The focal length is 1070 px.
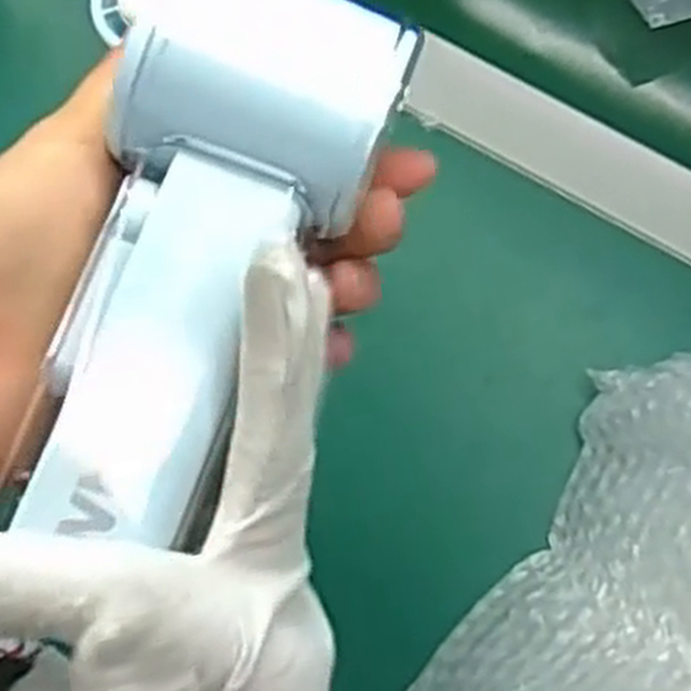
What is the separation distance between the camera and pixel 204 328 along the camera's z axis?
0.776 feet

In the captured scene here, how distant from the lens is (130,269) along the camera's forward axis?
238 mm

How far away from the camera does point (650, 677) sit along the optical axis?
0.375 metres

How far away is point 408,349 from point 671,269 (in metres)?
0.129

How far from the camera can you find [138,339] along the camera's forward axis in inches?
9.29

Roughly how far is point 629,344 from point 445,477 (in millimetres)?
103

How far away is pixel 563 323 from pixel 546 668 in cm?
15.1

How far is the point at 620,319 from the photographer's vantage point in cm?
47.5

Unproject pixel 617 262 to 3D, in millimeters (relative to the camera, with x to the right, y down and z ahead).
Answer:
(125, -38, 480)

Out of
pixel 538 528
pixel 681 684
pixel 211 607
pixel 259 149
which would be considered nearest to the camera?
pixel 211 607

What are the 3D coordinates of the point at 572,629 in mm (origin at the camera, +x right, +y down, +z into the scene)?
(88, 109, 418)

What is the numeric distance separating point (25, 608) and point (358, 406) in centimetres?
32.0

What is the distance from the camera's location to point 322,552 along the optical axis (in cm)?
50.3

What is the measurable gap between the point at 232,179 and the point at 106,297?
0.037m

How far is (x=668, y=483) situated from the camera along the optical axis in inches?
16.31

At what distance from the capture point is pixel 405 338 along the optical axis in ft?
1.682

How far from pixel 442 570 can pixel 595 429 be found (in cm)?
9.3

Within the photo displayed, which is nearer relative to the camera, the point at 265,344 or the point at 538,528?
the point at 265,344

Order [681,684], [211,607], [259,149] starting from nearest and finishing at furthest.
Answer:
[211,607]
[259,149]
[681,684]

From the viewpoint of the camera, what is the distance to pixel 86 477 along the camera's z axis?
0.740 feet

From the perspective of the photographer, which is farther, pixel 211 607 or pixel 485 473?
pixel 485 473

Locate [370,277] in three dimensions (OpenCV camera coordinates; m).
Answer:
(0.006, -0.017, 0.267)
